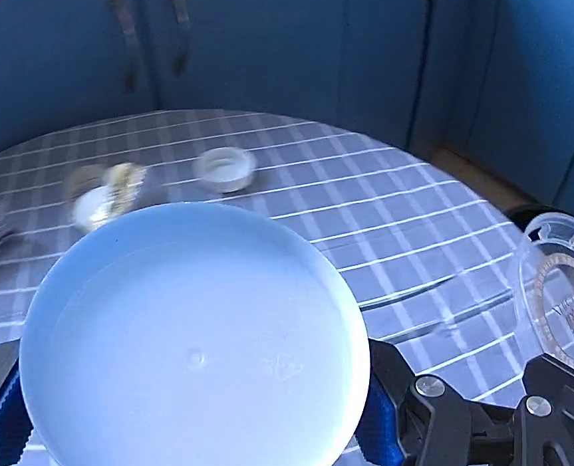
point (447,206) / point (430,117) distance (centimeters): 96.7
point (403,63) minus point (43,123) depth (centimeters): 50.8
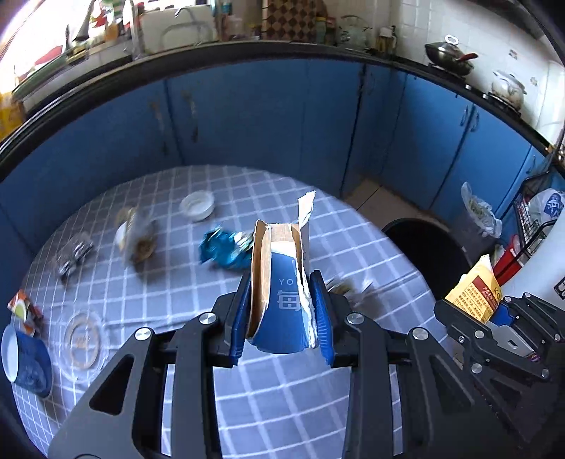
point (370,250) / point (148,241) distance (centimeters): 22.6
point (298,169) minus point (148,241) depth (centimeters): 52.6
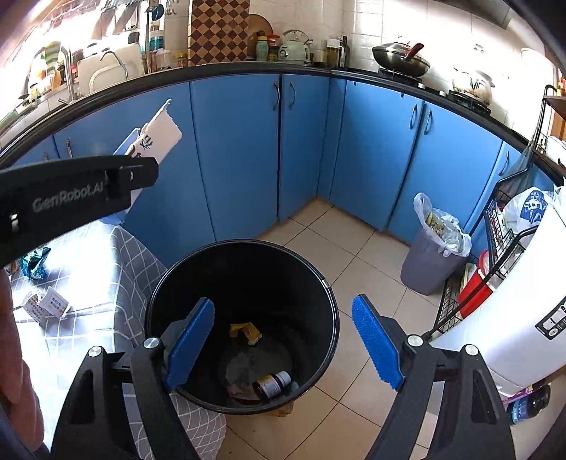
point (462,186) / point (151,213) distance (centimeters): 116.3
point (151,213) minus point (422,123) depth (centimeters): -12.2
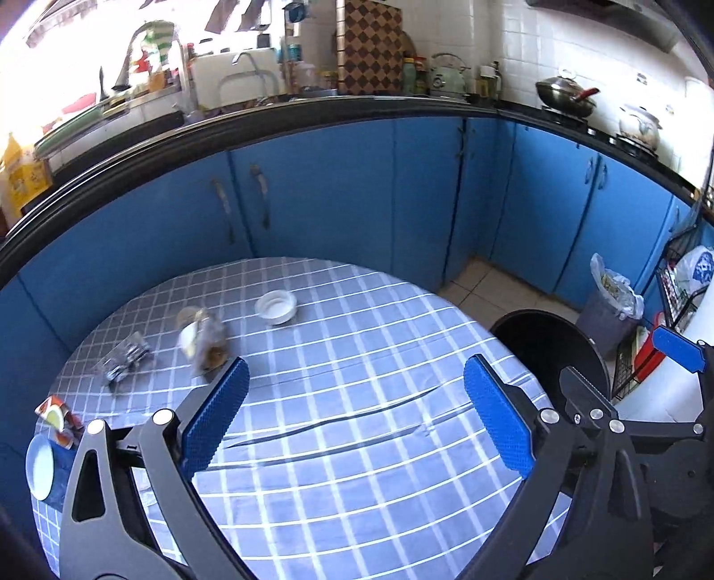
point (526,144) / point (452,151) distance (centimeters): 44.4
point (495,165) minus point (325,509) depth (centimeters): 88.0
